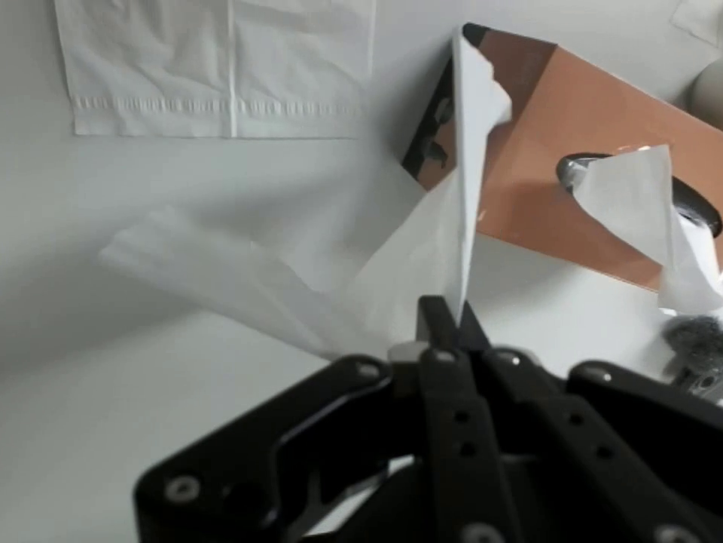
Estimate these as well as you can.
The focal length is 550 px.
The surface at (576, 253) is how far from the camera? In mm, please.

approximately 376 millimetres

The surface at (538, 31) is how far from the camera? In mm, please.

approximately 424 millimetres

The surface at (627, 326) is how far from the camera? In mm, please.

approximately 599 millimetres

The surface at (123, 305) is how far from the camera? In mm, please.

approximately 443 millimetres

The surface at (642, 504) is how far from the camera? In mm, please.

approximately 76 millimetres

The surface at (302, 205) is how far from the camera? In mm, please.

approximately 441 millimetres

